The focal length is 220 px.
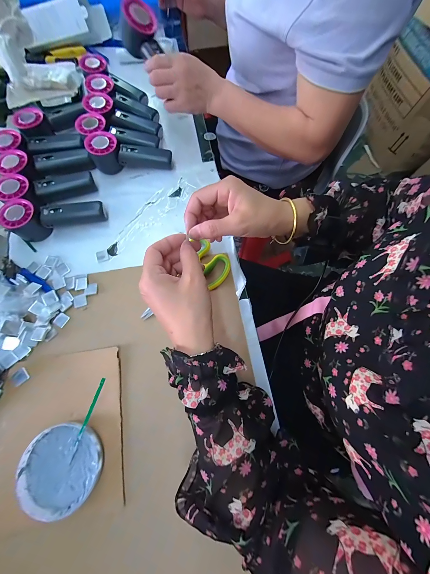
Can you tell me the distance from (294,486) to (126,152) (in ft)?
1.875

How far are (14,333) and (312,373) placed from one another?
461 millimetres

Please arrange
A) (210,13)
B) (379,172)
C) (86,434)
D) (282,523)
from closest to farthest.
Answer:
(282,523) → (86,434) → (210,13) → (379,172)

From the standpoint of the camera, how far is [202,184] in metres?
0.457

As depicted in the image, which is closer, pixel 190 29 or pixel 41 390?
pixel 41 390

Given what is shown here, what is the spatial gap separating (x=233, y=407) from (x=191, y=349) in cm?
7.9

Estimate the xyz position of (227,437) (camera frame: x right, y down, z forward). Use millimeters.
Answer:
(13, 152, 222)

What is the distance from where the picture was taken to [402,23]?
0.286 metres

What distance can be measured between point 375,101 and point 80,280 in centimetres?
181.0

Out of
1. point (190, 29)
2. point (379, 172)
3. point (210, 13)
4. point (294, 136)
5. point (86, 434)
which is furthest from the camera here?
point (379, 172)

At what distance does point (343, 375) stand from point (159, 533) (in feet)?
1.230

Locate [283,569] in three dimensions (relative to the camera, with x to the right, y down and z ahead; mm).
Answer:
(58, 237, 184)

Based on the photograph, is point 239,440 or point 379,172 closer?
point 239,440

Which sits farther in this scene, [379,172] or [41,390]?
[379,172]

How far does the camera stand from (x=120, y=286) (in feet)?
1.228

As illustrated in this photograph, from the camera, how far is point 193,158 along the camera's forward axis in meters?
0.478

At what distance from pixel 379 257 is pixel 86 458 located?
1.450 ft

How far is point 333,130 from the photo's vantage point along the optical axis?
0.380 meters

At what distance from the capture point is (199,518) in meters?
0.217

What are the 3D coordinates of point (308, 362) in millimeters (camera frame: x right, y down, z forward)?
(151, 122, 356)

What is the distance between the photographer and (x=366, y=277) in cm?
23.5

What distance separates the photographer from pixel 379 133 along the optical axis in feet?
4.280

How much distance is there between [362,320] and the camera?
0.776 ft
